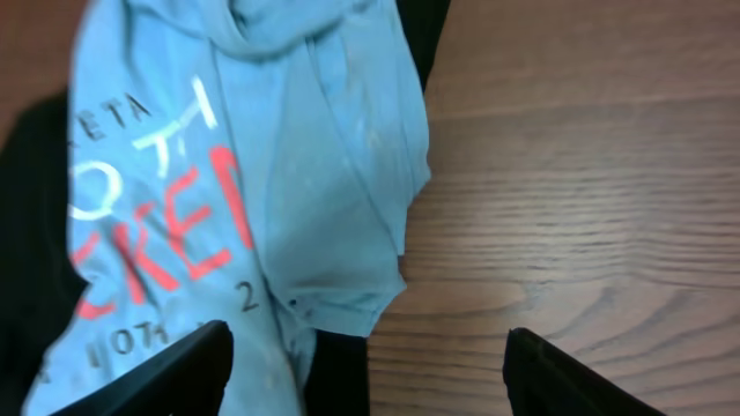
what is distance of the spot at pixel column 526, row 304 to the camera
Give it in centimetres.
The camera is 18.3 centimetres from the spot at pixel column 526, row 304.

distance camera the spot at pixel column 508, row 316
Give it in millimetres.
The depth is 184 millimetres.

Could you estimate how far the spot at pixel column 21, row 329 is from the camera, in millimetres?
227 millimetres or so.

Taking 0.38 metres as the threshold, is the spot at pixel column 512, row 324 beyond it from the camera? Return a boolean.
False

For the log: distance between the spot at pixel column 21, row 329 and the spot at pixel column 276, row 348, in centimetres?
17.5 centimetres

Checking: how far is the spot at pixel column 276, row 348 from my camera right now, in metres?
Around 0.179 metres.

